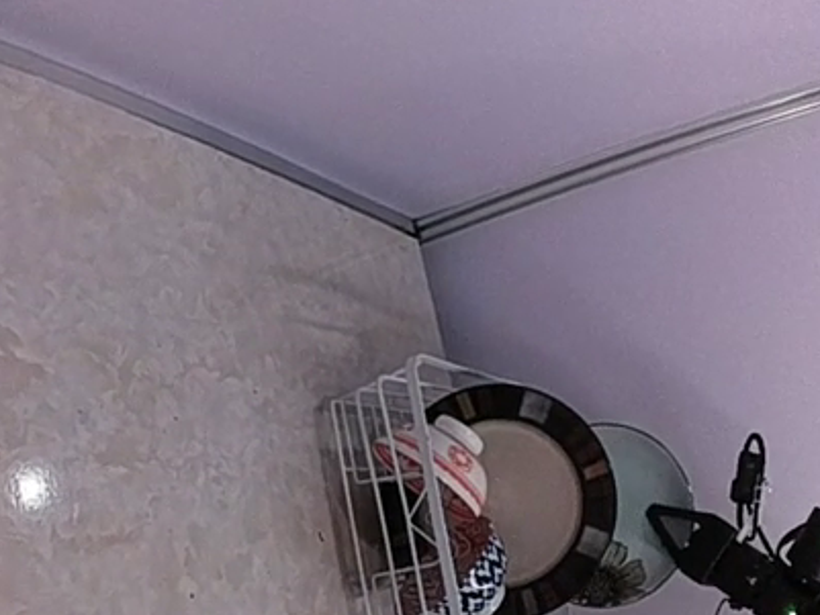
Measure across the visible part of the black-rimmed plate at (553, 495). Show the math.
True size ≈ 21.0 cm
Edge pixels: (502, 384), (568, 601)
Apparent size = √((568 - 502)² + (601 - 384)²) = 227 px
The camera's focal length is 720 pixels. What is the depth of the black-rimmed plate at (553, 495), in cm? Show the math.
Distance = focal length × true size / apparent size = 720 × 21.0 / 227 = 66.6 cm
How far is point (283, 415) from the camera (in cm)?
61.1
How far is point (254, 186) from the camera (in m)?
0.66
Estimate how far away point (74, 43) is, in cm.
47.4
